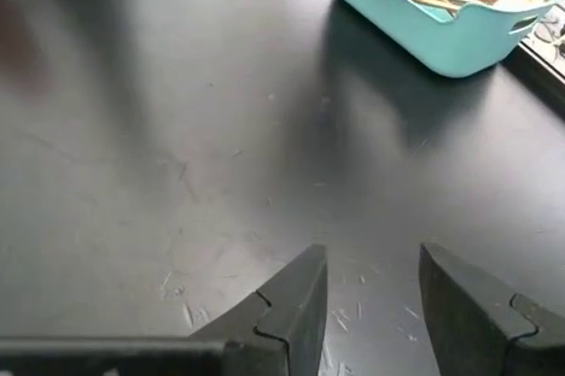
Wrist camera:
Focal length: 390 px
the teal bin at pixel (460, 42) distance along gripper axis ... 11 in
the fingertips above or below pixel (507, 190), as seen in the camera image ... below
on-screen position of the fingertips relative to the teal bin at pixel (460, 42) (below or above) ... below
